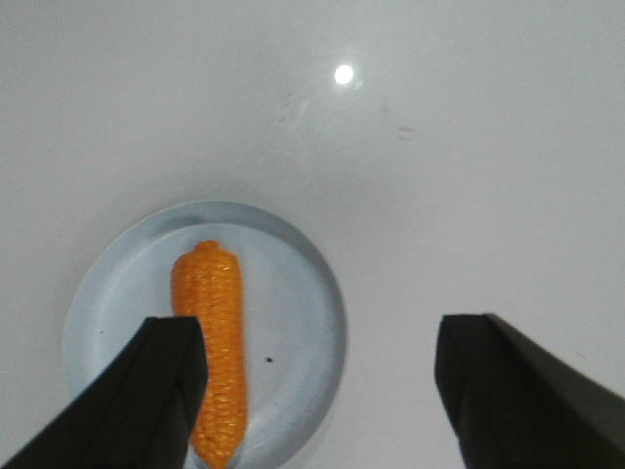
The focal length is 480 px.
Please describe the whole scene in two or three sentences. A round, pale plate holding an elongated, bumpy orange object sits on a plain, light-coloured surface. Two dark gripper fingers extend into the view from the bottom edge, and a bright reflection of light is visible on the surface. The rest of the surface is largely empty.
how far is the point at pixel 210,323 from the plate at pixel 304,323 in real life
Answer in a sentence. Measured in 3D, the distance from the plate at pixel 304,323 to the point at pixel 210,323 is 71 mm.
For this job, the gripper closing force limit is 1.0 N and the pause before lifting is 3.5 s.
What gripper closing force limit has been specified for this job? The specified gripper closing force limit is 1.0 N.
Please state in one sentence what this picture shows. The picture shows a long, bumpy orange object on a round, pale plate, with two dark gripper fingers at the lower edge of the view.
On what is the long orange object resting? The orange object is resting on the round, pale plate.
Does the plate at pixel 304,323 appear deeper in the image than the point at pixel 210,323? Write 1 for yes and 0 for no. 1
